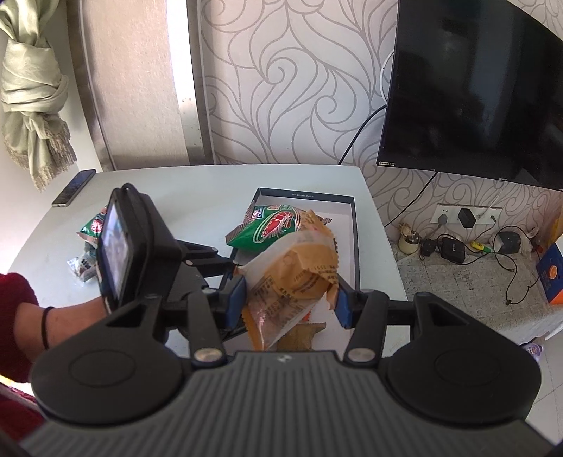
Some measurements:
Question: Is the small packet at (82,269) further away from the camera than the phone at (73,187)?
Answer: no

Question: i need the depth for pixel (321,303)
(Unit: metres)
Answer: 0.332

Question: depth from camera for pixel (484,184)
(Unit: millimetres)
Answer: 726

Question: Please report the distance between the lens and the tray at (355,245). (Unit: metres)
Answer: 0.372

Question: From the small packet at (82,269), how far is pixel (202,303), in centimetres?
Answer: 39.9

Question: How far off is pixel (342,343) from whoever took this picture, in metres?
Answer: 0.286

